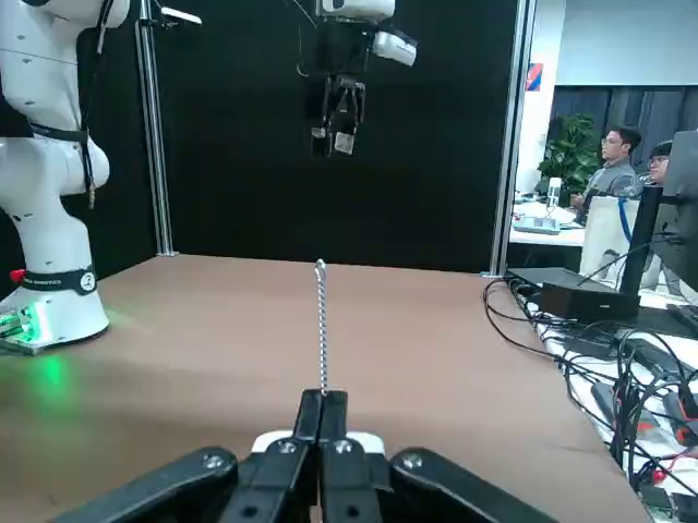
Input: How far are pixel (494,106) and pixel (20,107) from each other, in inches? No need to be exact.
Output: 44 in.
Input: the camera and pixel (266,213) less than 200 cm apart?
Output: Yes.
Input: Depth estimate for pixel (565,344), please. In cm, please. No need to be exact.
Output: 88 cm.
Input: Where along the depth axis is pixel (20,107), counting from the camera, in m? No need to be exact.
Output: 0.71 m.
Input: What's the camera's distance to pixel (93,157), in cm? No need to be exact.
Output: 83 cm.
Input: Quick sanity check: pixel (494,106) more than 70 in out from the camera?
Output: No.
